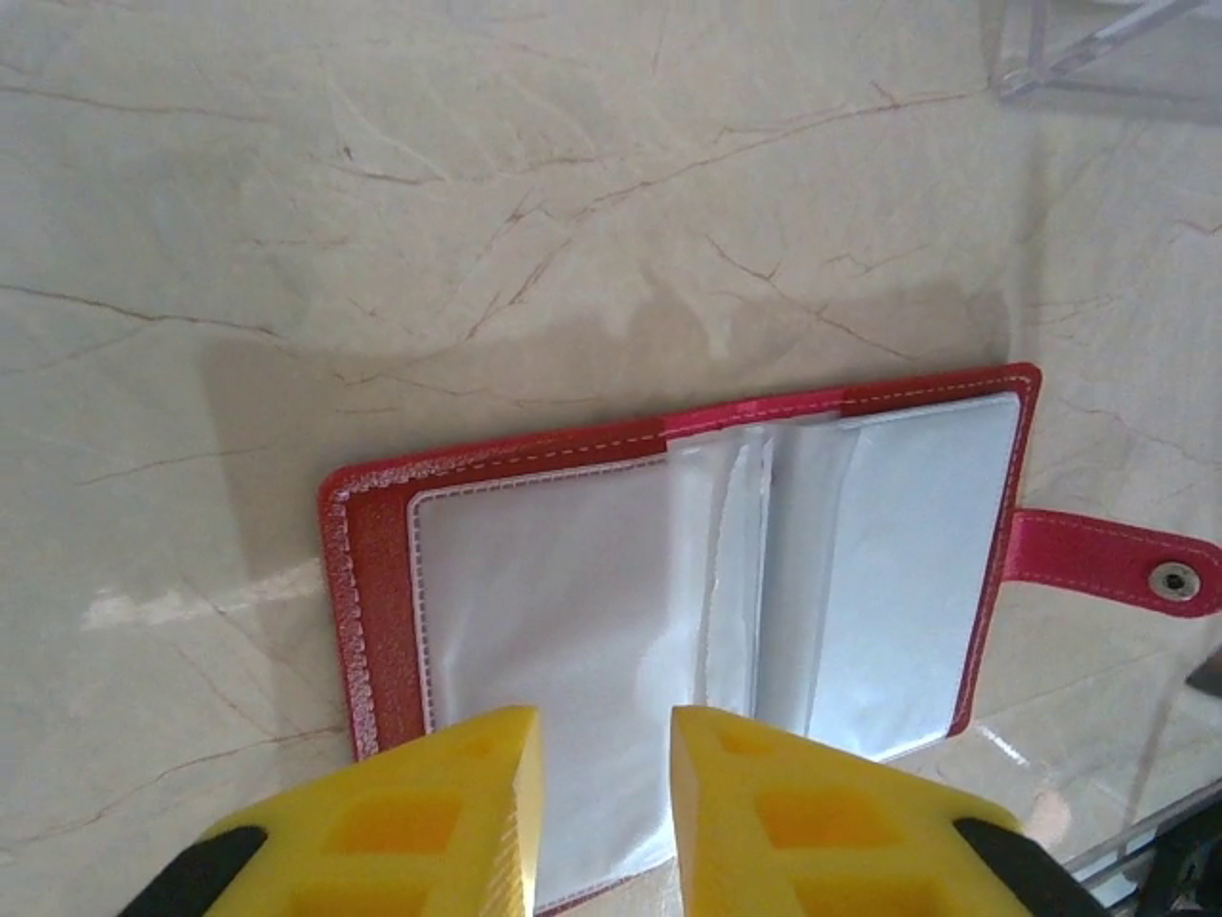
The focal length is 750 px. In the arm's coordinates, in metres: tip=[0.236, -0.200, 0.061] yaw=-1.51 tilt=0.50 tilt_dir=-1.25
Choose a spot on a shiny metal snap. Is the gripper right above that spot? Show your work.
Shiny metal snap: pixel (1173, 581)
Where the gripper would land: (492, 602)
Offset right in the picture ≈ 0.155 m
Offset up in the picture ≈ -0.020 m (as if seen from straight overhead; perspective puts the point's pixel above the landing spot)
Picture right, in the arm's axes = (cos(yaw), sin(yaw)) = (cos(-1.51), sin(-1.51)) = (0.061, -0.998)
Picture up, in the arm's axes = (-sin(yaw), cos(yaw)) = (0.998, 0.061)
Move = offset right * picture right + offset up * picture up = 0.155 * (0.061, -0.998) + (-0.020) * (0.998, 0.061) = (-0.011, -0.156) m
Target = tip + move = (0.236, -0.200) + (-0.011, -0.156) = (0.225, -0.356) m
Distance to move = sqrt((-0.011)^2 + (-0.156)^2) = 0.156 m
Lined up (within 0.02 m)? 0.156 >= 0.02, so no
